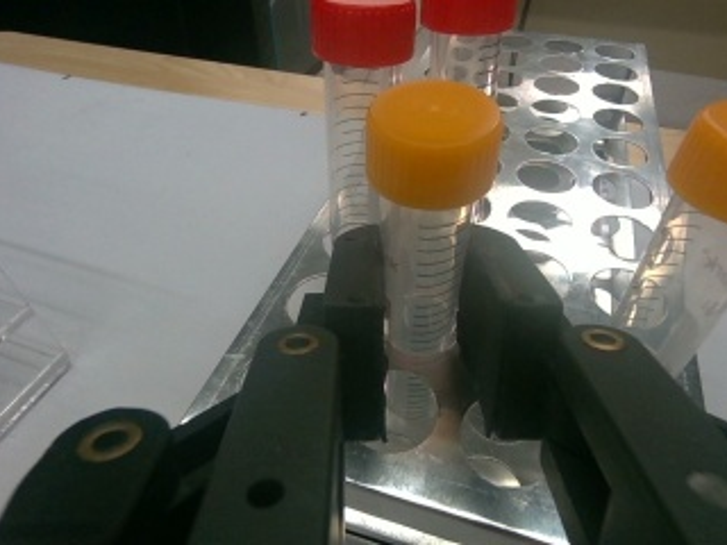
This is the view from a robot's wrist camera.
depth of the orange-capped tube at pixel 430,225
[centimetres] 7.2
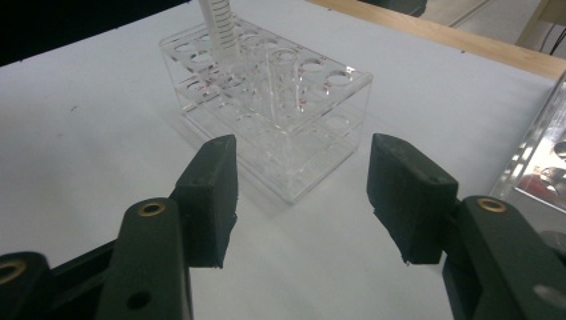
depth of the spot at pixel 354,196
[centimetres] 21.7
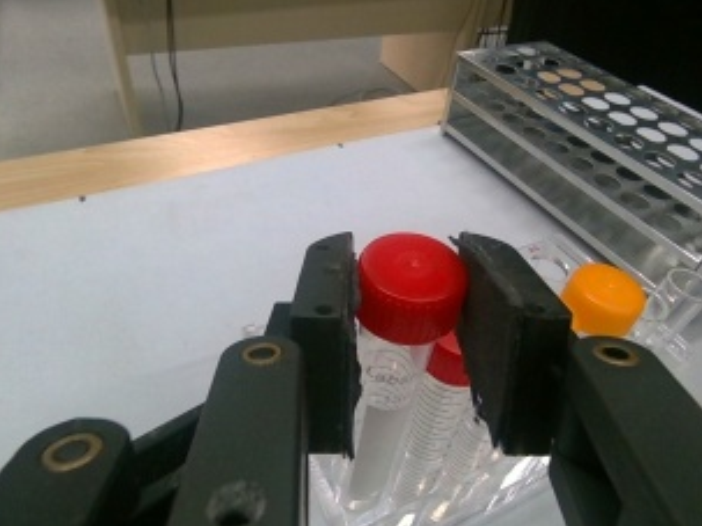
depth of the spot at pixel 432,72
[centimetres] 211.6
